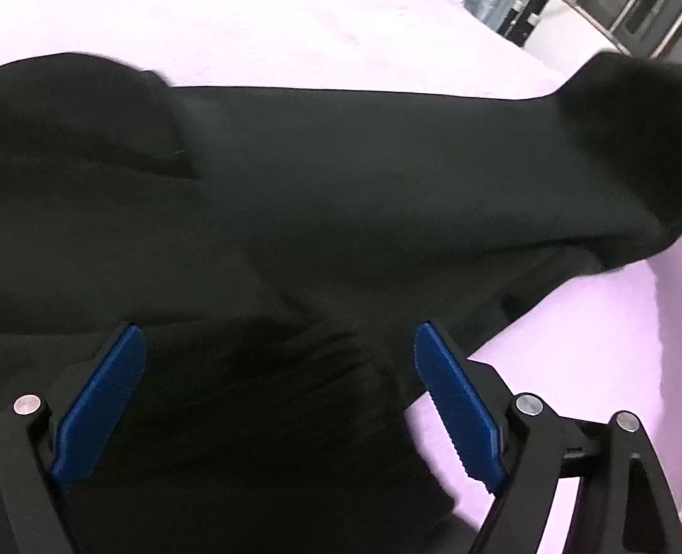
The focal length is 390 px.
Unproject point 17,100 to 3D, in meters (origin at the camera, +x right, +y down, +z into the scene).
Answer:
(-0.148, -0.079, 0.120)

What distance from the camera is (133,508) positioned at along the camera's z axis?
0.104 metres

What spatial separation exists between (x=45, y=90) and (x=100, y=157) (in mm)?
48

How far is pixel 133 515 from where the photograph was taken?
0.103m

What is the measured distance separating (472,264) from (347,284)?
0.246ft

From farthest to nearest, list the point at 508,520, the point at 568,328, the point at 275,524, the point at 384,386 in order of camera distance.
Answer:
the point at 568,328 → the point at 384,386 → the point at 275,524 → the point at 508,520

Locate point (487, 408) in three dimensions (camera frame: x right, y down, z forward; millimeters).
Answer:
(33, 30, 80)

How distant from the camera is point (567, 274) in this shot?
0.784 ft

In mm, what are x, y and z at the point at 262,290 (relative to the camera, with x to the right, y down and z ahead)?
(-30, 5, 152)

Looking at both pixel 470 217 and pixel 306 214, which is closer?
pixel 306 214

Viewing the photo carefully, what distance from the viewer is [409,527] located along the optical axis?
0.136 metres

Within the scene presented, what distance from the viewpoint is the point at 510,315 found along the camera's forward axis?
21.6cm

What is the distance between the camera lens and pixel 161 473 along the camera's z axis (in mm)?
114

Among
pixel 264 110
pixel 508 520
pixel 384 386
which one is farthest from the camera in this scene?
pixel 264 110

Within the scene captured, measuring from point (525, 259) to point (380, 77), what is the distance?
0.191 metres

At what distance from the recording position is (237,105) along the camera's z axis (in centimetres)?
18.7

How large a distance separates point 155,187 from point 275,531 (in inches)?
5.75

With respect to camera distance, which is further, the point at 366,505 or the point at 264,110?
the point at 264,110

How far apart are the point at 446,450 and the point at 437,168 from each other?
149 millimetres

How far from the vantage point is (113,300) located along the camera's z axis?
12.7 centimetres

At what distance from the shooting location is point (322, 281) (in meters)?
0.165

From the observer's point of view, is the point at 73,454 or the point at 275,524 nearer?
the point at 73,454

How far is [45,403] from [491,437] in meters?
0.093
